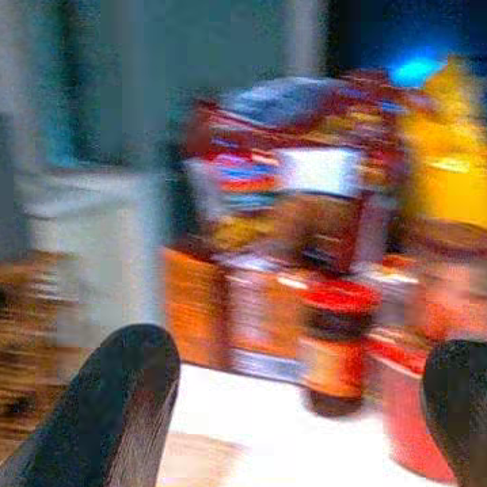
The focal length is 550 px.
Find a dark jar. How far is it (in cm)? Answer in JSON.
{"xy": [341, 305], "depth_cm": 41.9}
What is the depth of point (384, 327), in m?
0.426
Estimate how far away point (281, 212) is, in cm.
45.8
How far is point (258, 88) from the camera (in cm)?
49.1
